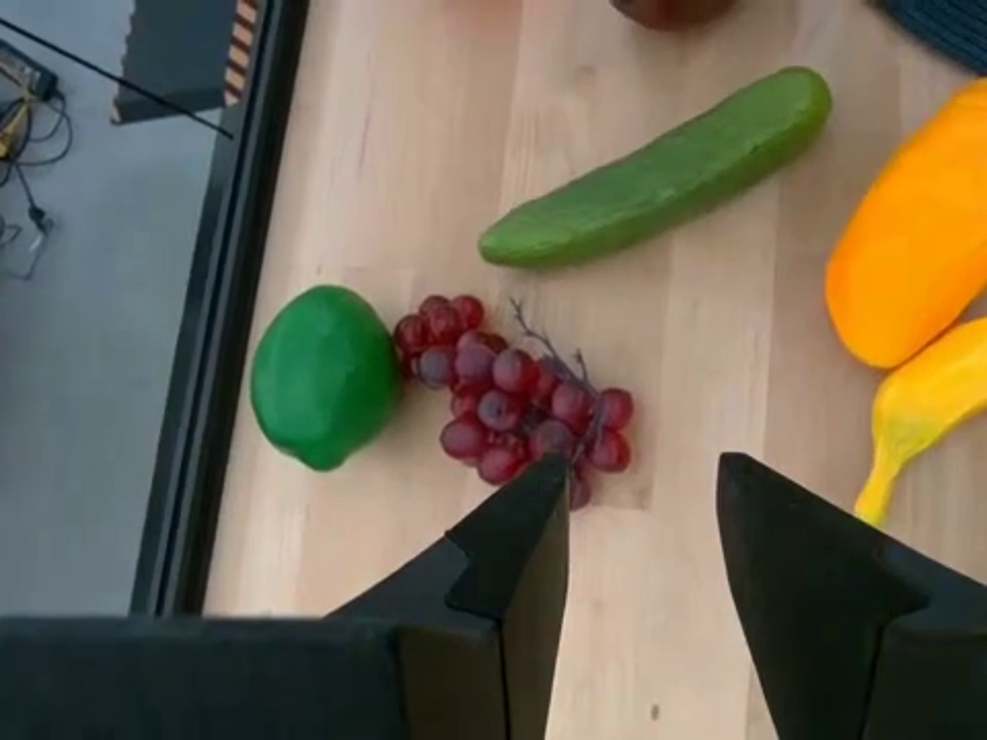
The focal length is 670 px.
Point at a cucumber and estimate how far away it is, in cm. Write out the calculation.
Position in the image: (728, 146)
Opposite edges: (505, 265), (829, 94)
Span in the image = sqrt((829 - 505)**2 + (265 - 94)**2) = 366 px
Real span ~ 15.4 cm
Depth = focal length * real span / span in the image = 670 * 15.4 / 366 = 28.2 cm
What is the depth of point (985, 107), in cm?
22.8
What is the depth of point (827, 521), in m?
0.079
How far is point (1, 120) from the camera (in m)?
2.036
